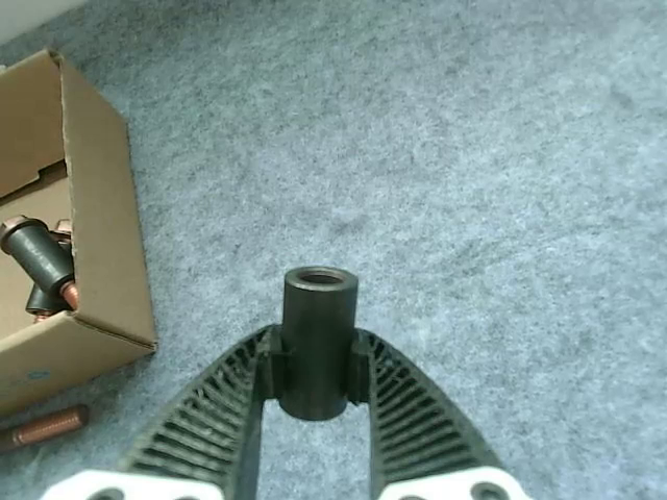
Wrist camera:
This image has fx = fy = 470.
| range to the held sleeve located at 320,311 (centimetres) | 10.8 |
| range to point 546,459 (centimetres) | 15.2 |
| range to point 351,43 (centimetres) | 25.3 |
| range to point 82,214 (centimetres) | 19.4 |
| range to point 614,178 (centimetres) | 18.3 |
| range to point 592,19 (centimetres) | 21.7 |
